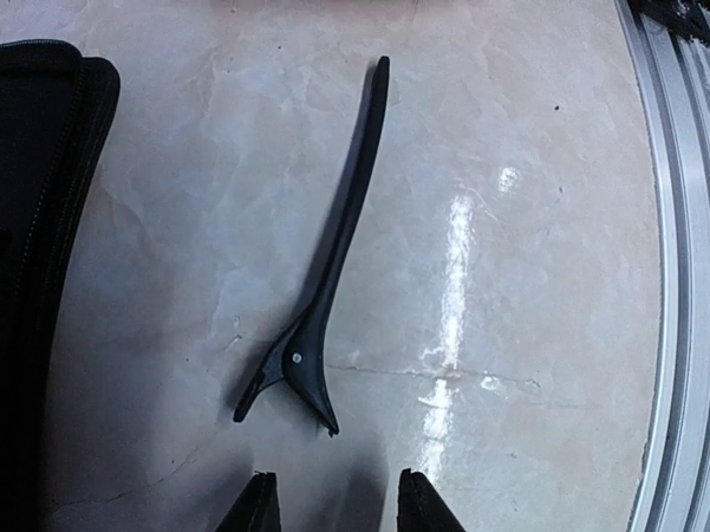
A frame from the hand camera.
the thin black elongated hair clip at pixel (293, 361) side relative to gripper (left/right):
left
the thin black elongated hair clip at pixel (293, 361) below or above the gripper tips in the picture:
above
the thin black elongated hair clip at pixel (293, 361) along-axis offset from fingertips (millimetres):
17
